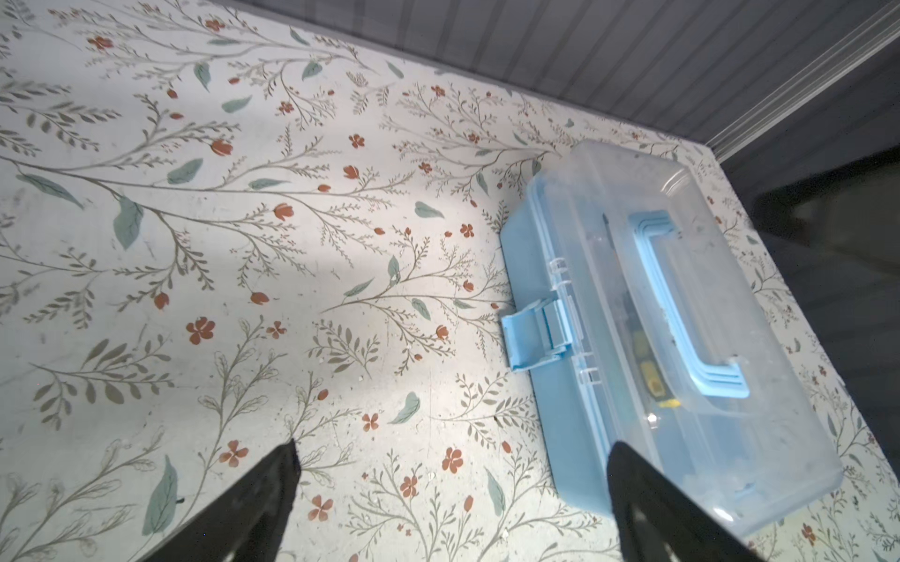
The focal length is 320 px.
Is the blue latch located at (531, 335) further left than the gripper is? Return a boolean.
False
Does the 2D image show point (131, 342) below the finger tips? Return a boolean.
False.
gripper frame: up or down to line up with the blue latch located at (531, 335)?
It's down in the gripper's frame.
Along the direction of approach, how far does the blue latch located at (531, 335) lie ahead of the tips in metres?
About 0.161 m along the axis.
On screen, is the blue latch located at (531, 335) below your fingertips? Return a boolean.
False.
